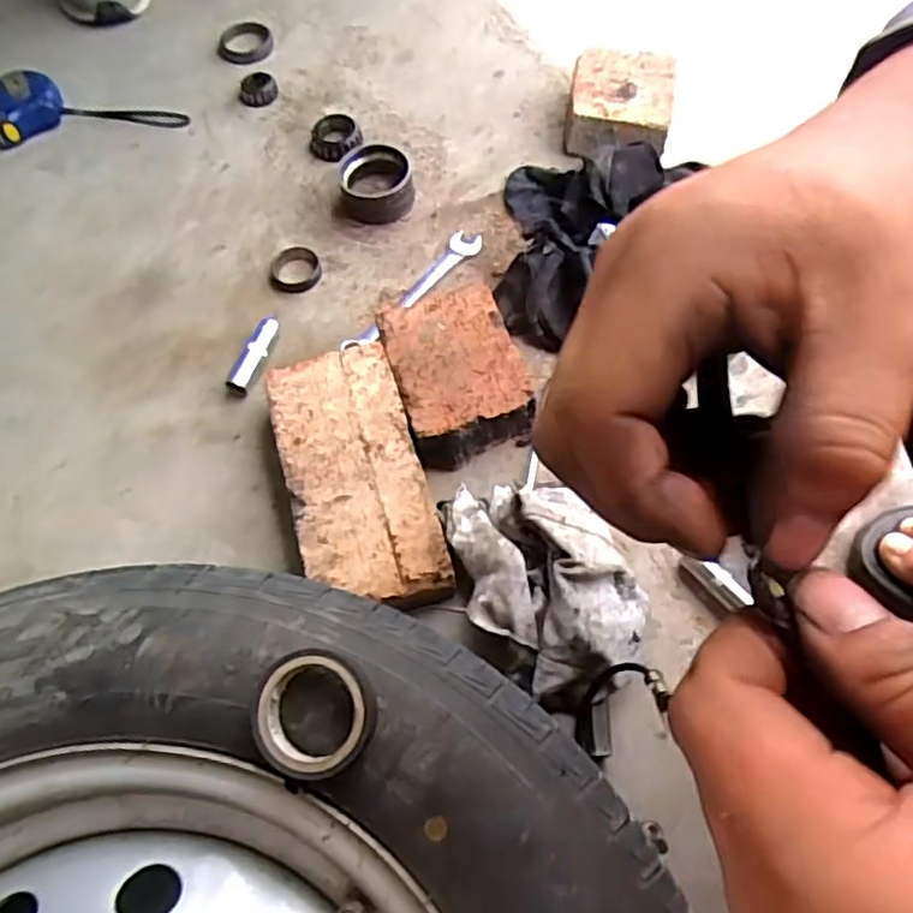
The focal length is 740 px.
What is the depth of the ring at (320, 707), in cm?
36.0
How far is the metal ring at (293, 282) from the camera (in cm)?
74.8
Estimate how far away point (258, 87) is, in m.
0.864
